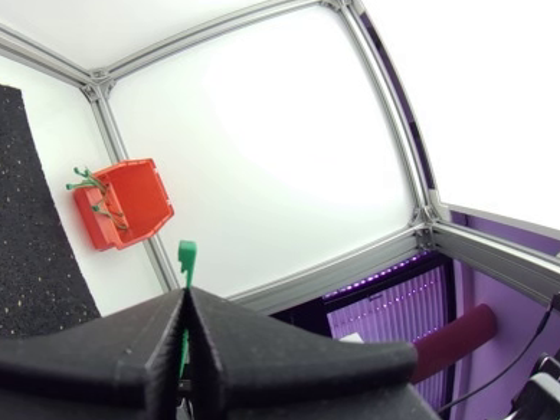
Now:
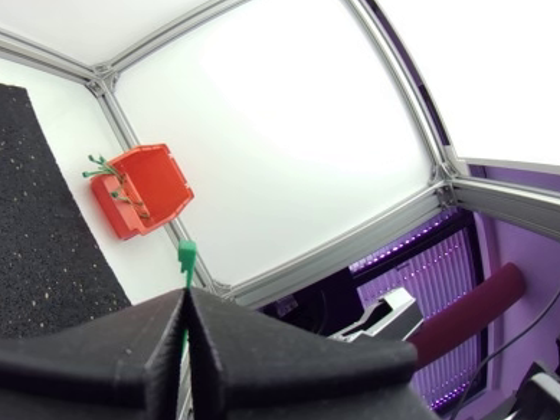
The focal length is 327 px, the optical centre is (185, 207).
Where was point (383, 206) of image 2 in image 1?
[361, 242]
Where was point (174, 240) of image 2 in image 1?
[151, 256]
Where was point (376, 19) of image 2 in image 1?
[377, 55]
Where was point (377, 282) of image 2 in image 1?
[349, 310]
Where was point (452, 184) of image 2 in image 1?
[432, 228]
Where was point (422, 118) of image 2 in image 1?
[410, 159]
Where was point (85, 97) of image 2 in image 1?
[79, 101]
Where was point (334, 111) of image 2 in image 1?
[323, 144]
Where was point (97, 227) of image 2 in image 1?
[75, 238]
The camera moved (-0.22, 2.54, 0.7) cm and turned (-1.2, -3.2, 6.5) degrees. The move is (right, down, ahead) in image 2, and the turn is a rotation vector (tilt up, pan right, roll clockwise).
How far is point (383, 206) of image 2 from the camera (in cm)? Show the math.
Match in image 1: (361, 242)
Lens distortion: too large to triangulate
Depth: about 77.2 cm
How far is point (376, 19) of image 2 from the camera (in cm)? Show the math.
Match in image 1: (377, 55)
Lens distortion: too large to triangulate
Depth: about 66.7 cm
